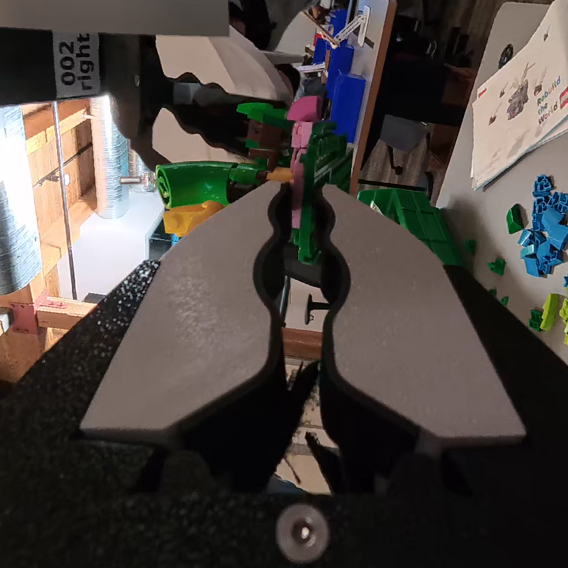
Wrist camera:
**Question:** I need the actual distance from the spot at pixel (276, 292) to the spot at pixel (32, 408), not the on-screen one. [millimetres] Leave out the unit.
**Answer:** 54

**Question:** Depth estimate for the spot at pixel (459, 192), please. [millimetres] Leave out the unit.
**Answer:** 621

**Question:** Give me the range from the camera to the spot at pixel (567, 209). [millimetres] Leave out the unit.
**Answer:** 375

**Question:** Figure out whether the spot at pixel (32, 408) or the spot at pixel (276, 292) is nearer the camera.
**Answer:** spot at pixel (32, 408)

